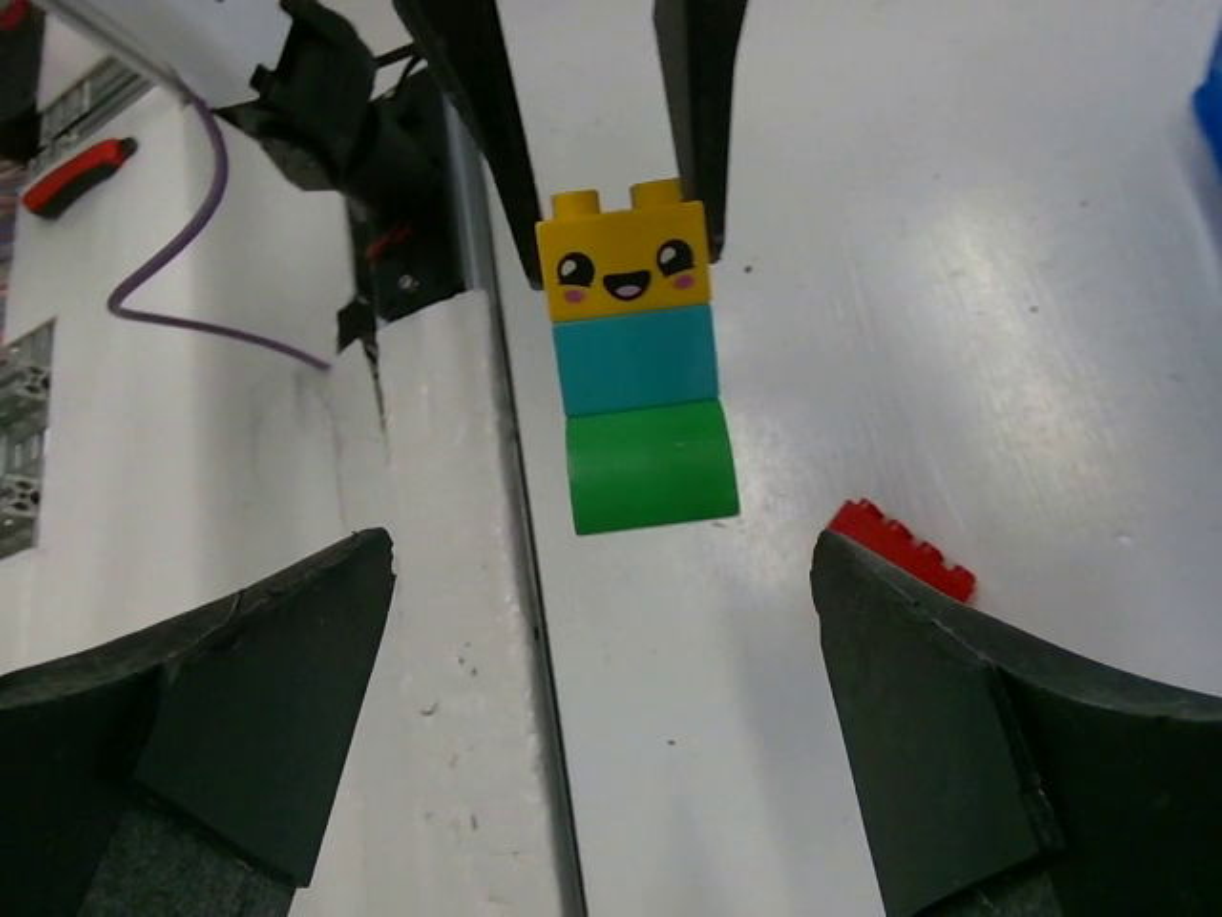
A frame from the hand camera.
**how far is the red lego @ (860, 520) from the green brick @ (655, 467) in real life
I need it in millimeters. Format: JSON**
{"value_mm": 209}

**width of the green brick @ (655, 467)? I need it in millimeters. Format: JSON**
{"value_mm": 31}

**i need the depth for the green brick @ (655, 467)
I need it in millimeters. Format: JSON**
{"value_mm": 142}

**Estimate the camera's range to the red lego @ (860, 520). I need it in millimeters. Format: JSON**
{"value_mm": 325}

